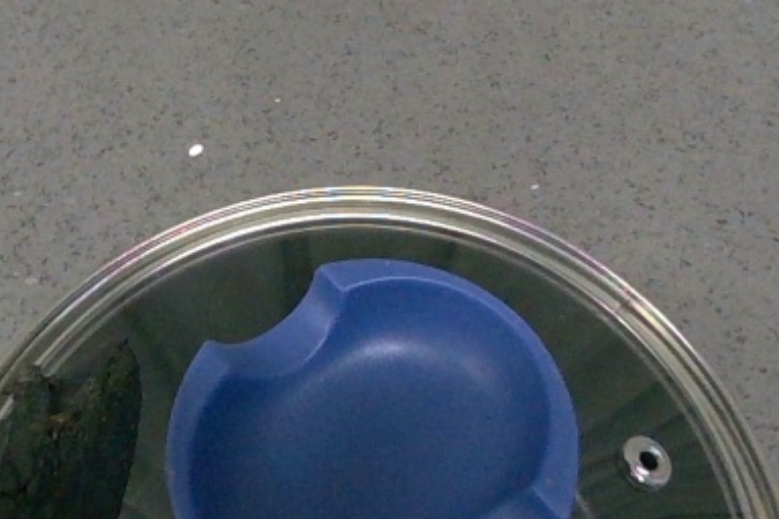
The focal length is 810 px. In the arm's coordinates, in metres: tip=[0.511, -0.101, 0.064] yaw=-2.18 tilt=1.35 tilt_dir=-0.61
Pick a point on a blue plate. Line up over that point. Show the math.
Blue plate: at (373, 454)
Where the gripper would land: (452, 492)
Gap right in the picture ≈ -0.011 m
Gap up in the picture ≈ 0.006 m
Picture right, in the arm's axes = (cos(yaw), sin(yaw)) = (cos(-2.18), sin(-2.18)) = (-0.572, -0.820)
Picture up, in the arm's axes = (-sin(yaw), cos(yaw)) = (0.820, -0.572)
Move = gap right × picture right + gap up × picture up = -0.011 × (-0.572, -0.820) + 0.006 × (0.820, -0.572) = (0.011, 0.006) m
Goal = tip + move = (0.511, -0.101) + (0.011, 0.006) = (0.522, -0.095) m
Length of the move = √(0.011² + 0.006²) = 0.013 m
Lined up before moving (within 0.02 m)? 0.013 < 0.02, so yes
